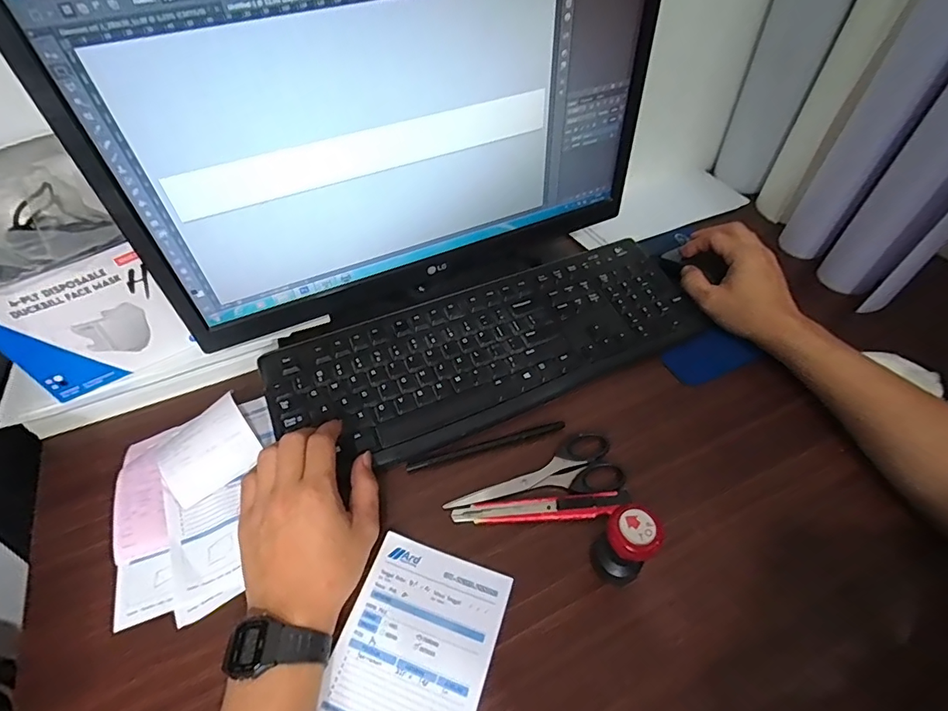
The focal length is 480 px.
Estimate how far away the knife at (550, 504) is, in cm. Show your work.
Opposite edges: (451, 518), (629, 502)
Real size across the view ≈ 14.7 cm
Apparent size = √((629 - 451)² + (518 - 502)²) = 179 px
Depth = focal length × real size / apparent size = 480 × 14.7 / 179 = 39.4 cm
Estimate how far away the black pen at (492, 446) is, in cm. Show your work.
Opposite edges: (405, 468), (565, 424)
Real size across the view ≈ 15.1 cm
Apparent size = √((565 - 405)² + (468 - 424)²) = 166 px
Depth = focal length × real size / apparent size = 480 × 15.1 / 166 = 43.7 cm
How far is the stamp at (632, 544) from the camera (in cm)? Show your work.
Opposite edges: (652, 513), (601, 576)
Real size across the view ≈ 5.8 cm
Apparent size = √((652 - 601)² + (576 - 513)²) = 81 px
Depth = focal length × real size / apparent size = 480 × 5.8 / 81 = 34.4 cm
